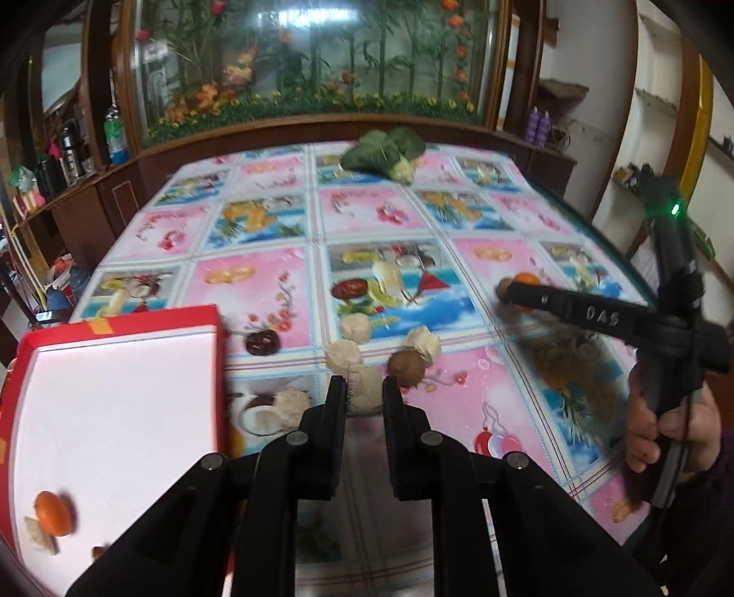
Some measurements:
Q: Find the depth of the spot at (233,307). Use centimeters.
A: 21.8
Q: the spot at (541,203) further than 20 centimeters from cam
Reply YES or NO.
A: YES
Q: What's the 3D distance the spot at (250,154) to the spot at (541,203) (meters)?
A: 0.571
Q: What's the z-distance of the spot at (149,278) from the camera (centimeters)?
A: 23.6
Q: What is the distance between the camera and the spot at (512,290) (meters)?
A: 0.189
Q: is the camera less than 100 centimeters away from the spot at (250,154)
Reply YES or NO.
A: YES
